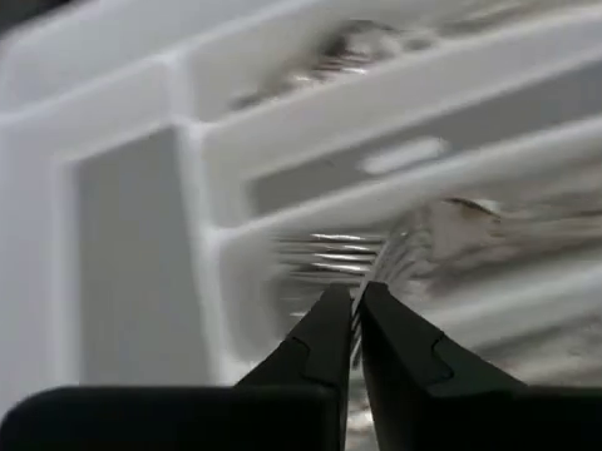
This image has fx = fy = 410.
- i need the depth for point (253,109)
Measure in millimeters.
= 206
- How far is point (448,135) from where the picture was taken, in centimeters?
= 20.8
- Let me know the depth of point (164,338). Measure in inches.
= 8.6
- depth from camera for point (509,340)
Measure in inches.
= 6.5
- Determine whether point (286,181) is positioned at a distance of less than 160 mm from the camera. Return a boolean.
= false
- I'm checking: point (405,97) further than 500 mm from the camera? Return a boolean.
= false
